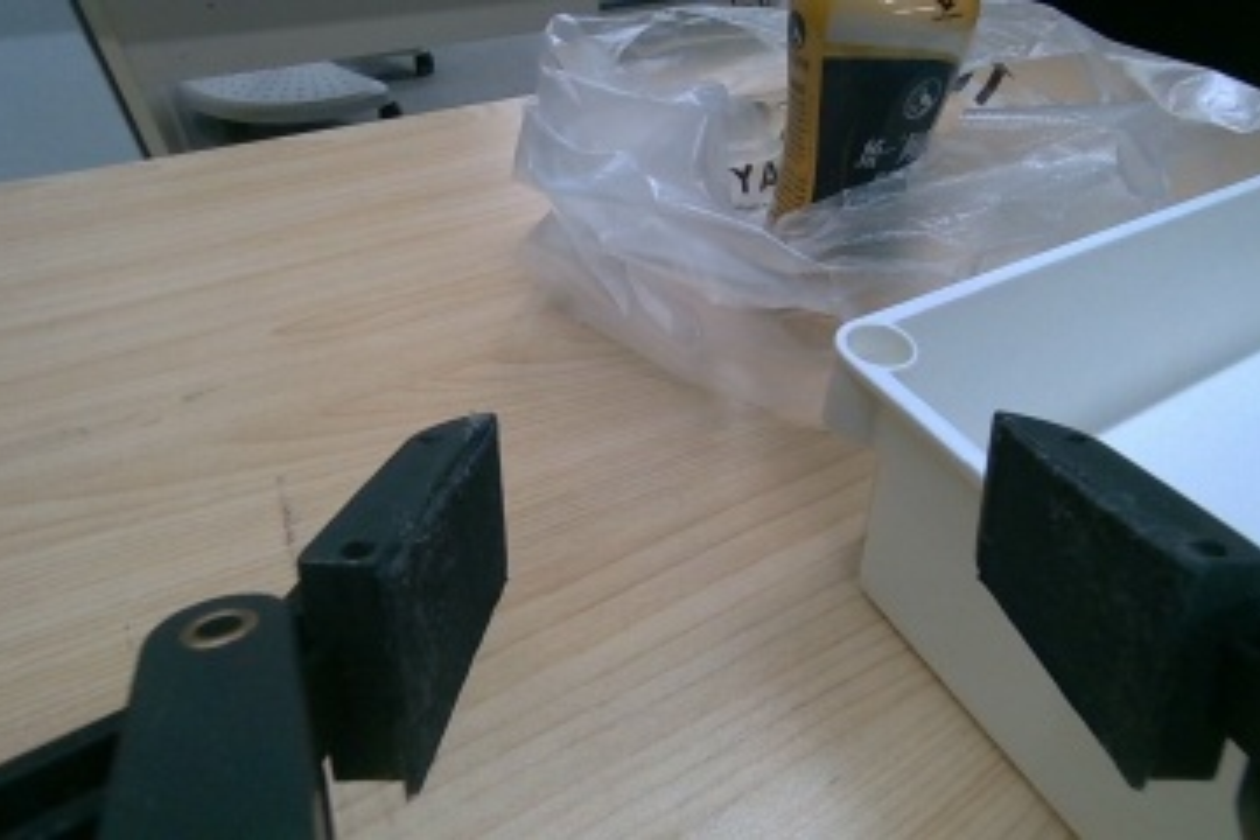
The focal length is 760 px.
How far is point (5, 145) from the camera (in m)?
1.093
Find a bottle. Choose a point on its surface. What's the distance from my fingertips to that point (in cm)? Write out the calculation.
Where the fingertips would meet: pixel (730, 471), depth: about 11.4 cm
Bottle: pixel (873, 47), depth: about 22.2 cm
Ahead = object depth - fingertip depth = 22.2 - 11.4 = 10.8 cm
Right of the fingertips: about 5.1 cm
Down from the fingertips: about -11.7 cm
Distance = sqrt(ahead^2 + right^2 + down^2) = sqrt(10.8^2 + 5.1^2 + (-11.7)^2) = 16.7 cm
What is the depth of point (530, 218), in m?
0.364
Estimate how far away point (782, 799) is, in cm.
17.9
